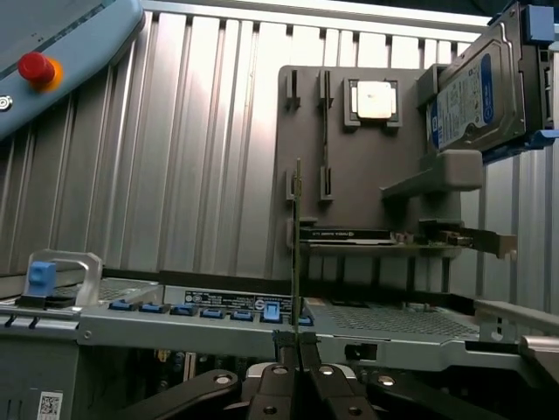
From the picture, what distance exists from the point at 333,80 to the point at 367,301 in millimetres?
249

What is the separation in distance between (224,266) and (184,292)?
4.9 cm

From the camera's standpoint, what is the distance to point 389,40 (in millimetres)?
414

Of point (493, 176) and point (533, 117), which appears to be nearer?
point (533, 117)

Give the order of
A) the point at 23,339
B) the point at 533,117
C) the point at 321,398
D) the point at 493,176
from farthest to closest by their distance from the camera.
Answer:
1. the point at 493,176
2. the point at 533,117
3. the point at 23,339
4. the point at 321,398

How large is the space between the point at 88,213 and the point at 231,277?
174 millimetres

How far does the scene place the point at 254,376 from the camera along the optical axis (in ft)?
0.359

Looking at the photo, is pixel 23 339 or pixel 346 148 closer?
pixel 23 339

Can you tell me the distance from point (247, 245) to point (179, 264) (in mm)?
77

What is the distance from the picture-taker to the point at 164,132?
38.9 centimetres

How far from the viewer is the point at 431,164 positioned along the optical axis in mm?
359

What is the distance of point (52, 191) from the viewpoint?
0.375 meters

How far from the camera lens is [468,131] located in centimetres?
30.5

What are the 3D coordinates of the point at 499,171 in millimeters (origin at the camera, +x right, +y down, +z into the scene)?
(259, -50, 400)

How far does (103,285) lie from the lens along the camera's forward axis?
12.62 inches

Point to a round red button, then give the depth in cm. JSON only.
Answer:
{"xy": [36, 67], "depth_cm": 32.9}

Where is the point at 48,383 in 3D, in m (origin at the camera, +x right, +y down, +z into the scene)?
(-0.140, 0.103, 0.207)

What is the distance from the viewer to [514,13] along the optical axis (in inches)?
9.98
